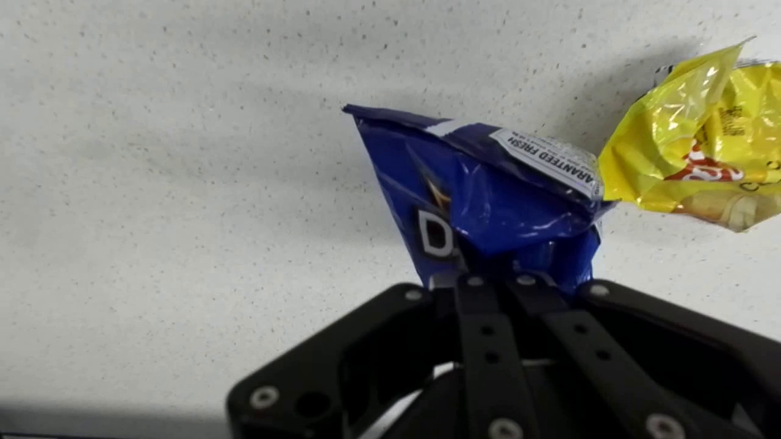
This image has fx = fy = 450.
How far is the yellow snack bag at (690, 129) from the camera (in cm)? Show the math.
Real size ≈ 8.9 cm
Opposite edges: (690, 60), (690, 214)
Size in the image = 214 − 60 = 154 px
Distance from the camera = focal length × real size / size in the image = 450 × 8.9 / 154 = 26.0 cm
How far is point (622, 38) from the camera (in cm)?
25.4
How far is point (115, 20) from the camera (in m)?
0.261
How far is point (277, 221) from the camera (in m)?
0.341
